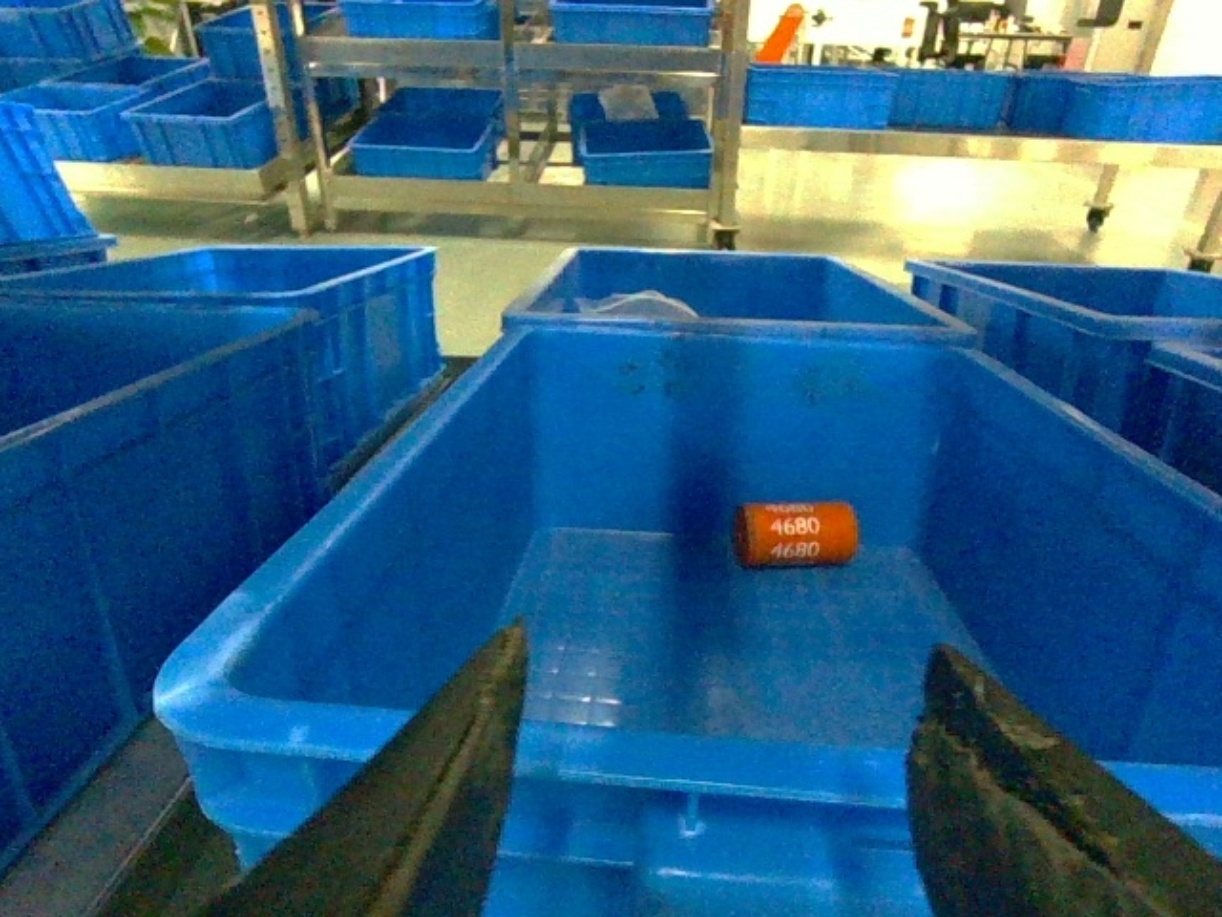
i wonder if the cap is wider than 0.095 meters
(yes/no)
No.

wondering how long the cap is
0.085 meters.

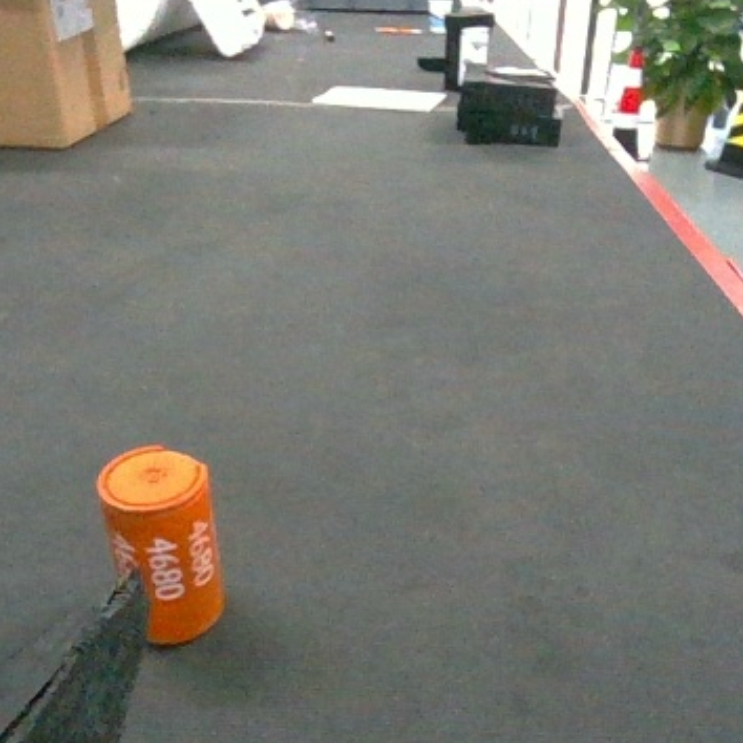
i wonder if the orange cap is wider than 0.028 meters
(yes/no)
Yes.

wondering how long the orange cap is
0.090 meters.

